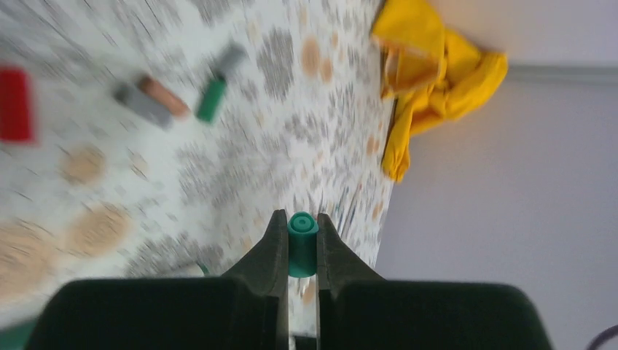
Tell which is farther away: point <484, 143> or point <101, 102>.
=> point <484, 143>
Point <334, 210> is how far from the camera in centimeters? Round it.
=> approx. 47 cm
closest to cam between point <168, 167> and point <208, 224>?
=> point <168, 167>
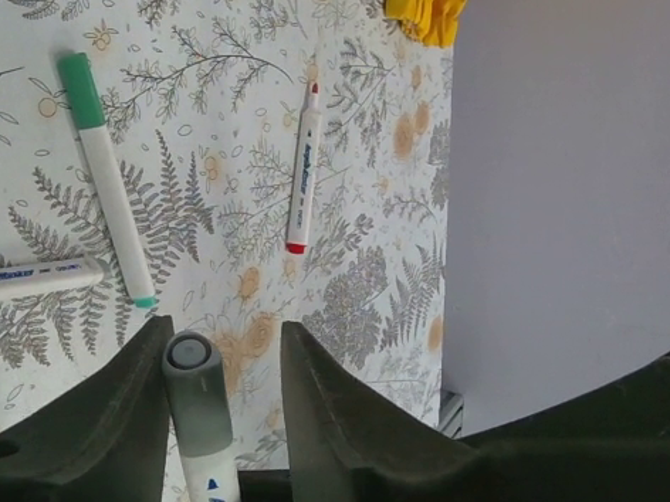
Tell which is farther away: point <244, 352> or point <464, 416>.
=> point <464, 416>
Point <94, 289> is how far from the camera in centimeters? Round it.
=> approx. 27 cm
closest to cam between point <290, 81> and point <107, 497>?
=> point <107, 497>
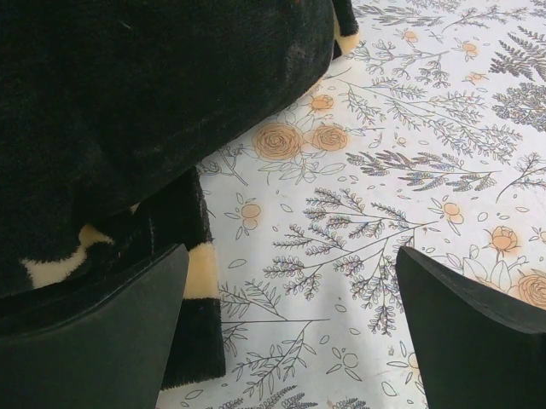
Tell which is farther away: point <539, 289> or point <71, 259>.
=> point <539, 289>
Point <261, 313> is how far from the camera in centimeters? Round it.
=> approx. 21 cm
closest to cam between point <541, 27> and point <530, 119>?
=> point <530, 119>
